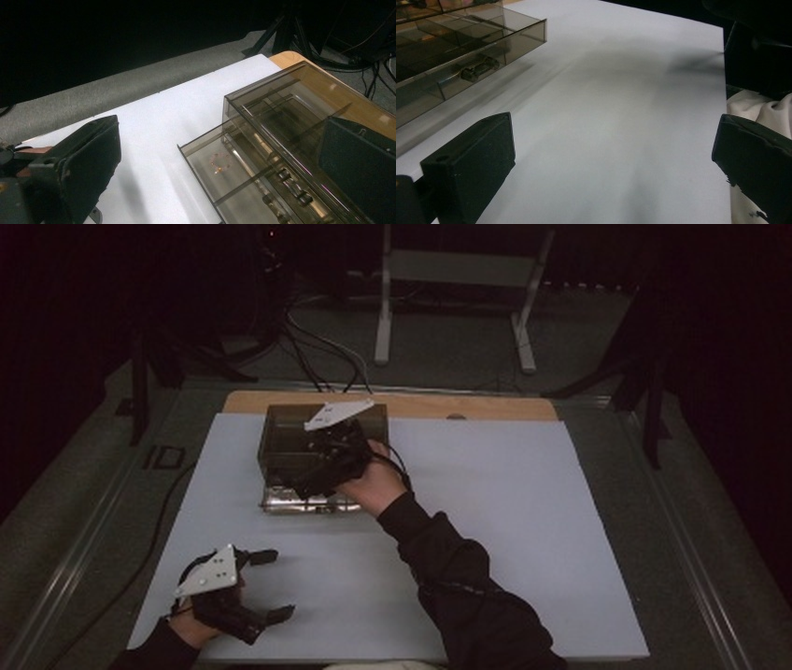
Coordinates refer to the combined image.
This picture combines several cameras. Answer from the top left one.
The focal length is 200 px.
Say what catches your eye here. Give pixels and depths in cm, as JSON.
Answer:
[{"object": "drawer", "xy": [205, 159], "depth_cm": 29.9}]

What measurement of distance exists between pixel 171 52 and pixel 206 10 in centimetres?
34.1

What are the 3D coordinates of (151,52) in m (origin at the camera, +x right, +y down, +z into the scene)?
(-0.288, -0.372, 1.275)

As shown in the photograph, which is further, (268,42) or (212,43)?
(268,42)

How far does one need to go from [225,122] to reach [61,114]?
3.966 feet

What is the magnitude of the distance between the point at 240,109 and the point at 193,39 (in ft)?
3.926

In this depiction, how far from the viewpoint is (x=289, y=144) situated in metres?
0.198

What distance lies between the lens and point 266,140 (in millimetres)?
202

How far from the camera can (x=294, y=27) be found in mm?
1320

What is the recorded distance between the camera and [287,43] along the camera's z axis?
55.28 inches

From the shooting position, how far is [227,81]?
411 mm

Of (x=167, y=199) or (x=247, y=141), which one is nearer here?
(x=247, y=141)

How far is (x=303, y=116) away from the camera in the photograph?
0.288 m

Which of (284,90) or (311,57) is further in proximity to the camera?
(311,57)

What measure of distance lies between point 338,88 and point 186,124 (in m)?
0.222

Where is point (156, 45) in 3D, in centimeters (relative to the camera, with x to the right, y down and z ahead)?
(-25.5, -40.7, 125.6)

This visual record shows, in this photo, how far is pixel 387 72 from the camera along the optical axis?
1362 millimetres

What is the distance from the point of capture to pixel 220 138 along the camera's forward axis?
0.941 ft
